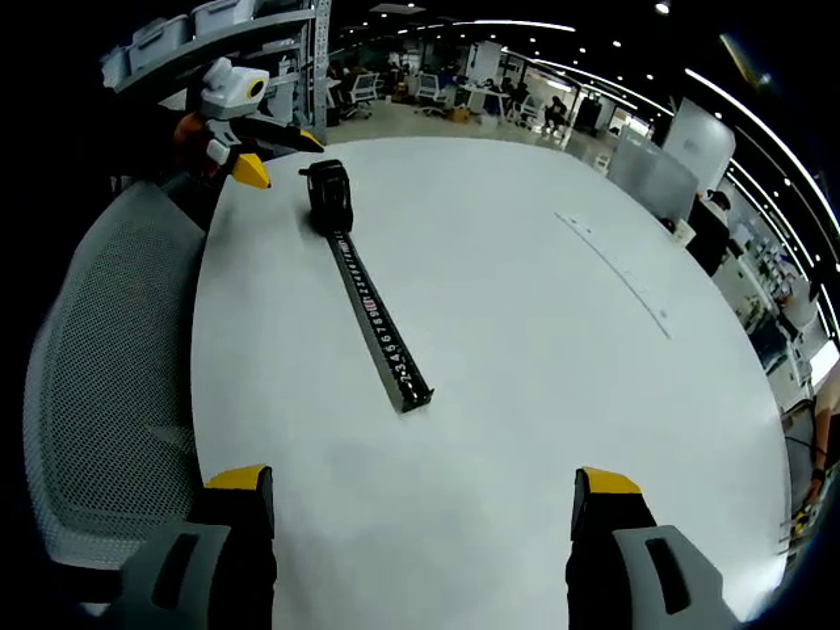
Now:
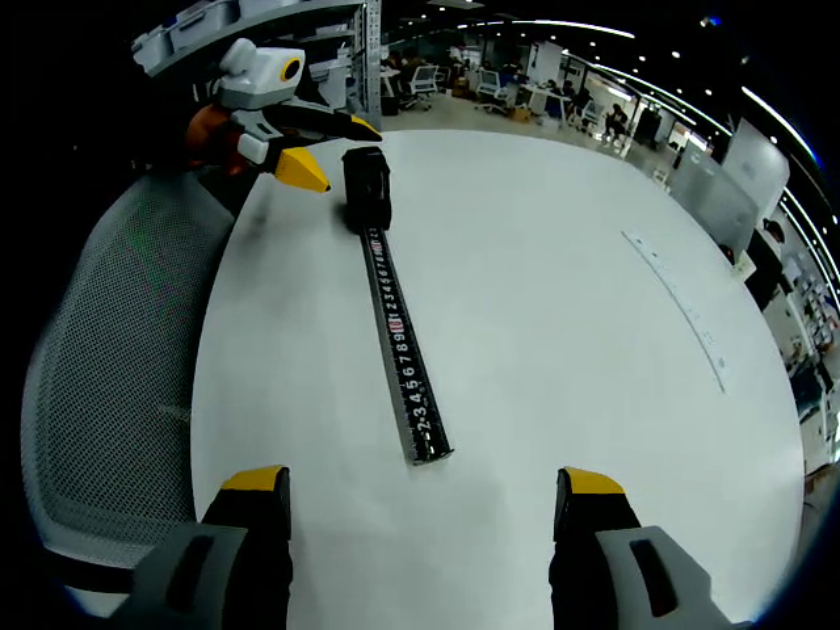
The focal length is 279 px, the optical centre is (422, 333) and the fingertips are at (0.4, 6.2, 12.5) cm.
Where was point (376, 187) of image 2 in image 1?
[339, 195]
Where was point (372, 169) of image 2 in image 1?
[334, 180]
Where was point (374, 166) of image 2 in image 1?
[336, 176]
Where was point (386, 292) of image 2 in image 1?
[358, 280]
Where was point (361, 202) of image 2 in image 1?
[325, 209]
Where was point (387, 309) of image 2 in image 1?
[362, 294]
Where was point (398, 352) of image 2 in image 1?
[381, 337]
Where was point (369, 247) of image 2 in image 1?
[337, 246]
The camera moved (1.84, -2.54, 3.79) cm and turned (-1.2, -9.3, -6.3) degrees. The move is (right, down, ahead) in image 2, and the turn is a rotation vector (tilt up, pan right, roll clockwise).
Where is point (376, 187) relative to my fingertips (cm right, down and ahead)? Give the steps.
Match in image 1: (339, 195)
Lens distortion: too large to triangulate
Depth by eye ~ 25.6 cm
Right of the camera ~ -4.8 cm
Down from the camera ~ -15.2 cm
Offset = (right, down, depth) - fingertips = (-4.8, -15.2, 25.6) - (0.4, 6.2, 12.5) = (-5.2, -21.4, 13.1) cm
Between the fingers? no
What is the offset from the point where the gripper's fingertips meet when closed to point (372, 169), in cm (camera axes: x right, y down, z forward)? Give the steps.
Match in image 1: (334, 180)
Lens distortion: too large to triangulate
Depth by eye ~ 24.4 cm
Right of the camera ~ -5.1 cm
Down from the camera ~ -16.6 cm
Offset = (right, down, depth) - fingertips = (-5.1, -16.6, 24.4) - (0.4, 6.2, 12.5) = (-5.5, -22.8, 11.9) cm
Between the fingers? no
